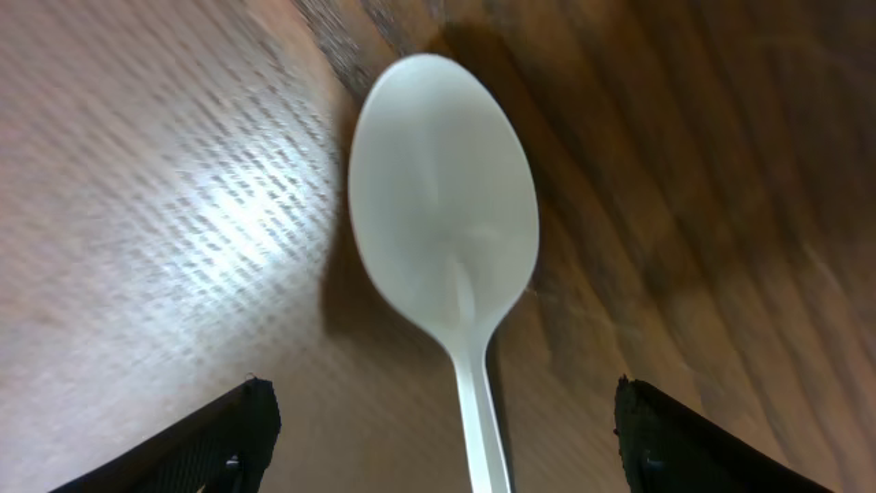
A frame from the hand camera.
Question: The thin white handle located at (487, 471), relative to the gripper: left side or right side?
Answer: From what I can see, right.

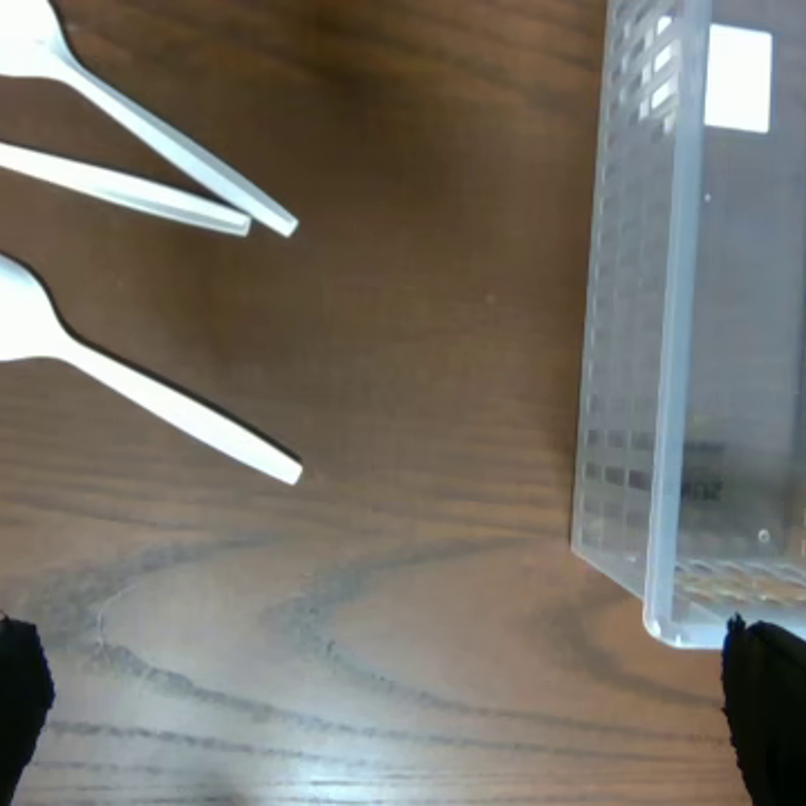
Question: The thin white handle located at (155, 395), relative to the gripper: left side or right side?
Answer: From what I can see, left.

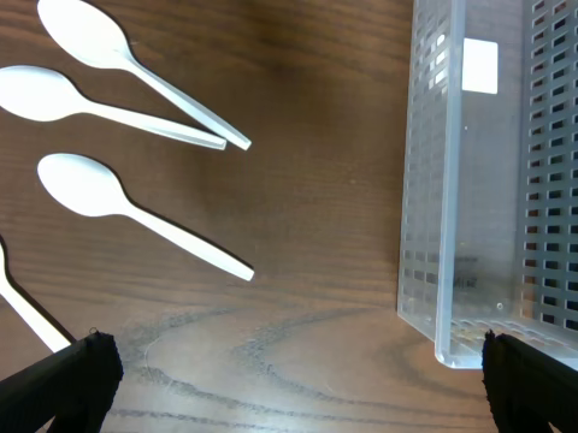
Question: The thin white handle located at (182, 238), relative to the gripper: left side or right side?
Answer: From what I can see, left.

